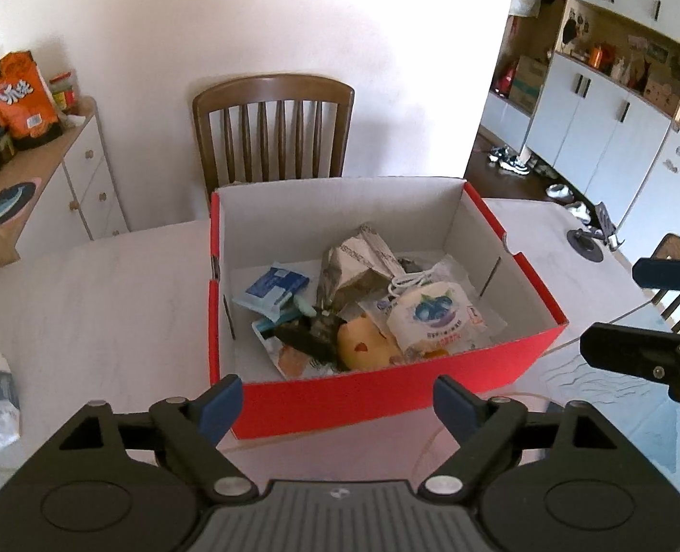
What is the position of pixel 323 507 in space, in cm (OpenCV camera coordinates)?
(-0.3, 3.9, 5.2)

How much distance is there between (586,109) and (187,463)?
2.564m

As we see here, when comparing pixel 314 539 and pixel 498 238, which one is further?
pixel 498 238

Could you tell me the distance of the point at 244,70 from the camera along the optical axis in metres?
0.860

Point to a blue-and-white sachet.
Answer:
(278, 287)

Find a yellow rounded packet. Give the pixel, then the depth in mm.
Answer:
(364,347), 296 mm

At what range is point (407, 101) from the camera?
3.543ft

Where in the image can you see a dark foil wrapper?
(309, 337)

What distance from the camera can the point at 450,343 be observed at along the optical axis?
270 millimetres

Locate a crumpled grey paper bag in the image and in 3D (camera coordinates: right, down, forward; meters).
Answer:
(357,267), at (0.017, -0.008, 0.353)

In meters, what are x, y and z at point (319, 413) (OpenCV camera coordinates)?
(-0.015, 0.101, 0.252)

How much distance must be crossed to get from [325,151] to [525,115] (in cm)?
203.1

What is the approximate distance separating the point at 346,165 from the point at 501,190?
1455 millimetres

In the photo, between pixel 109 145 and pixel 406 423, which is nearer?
pixel 406 423

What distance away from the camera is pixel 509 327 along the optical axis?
0.335m

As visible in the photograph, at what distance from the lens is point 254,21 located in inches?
30.08

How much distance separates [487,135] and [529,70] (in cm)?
73.3

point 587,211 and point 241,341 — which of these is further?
point 587,211

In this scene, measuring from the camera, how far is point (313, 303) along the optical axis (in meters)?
0.378

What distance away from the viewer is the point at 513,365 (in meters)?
0.283

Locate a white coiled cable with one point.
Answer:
(412, 279)

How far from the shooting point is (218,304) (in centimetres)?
24.3
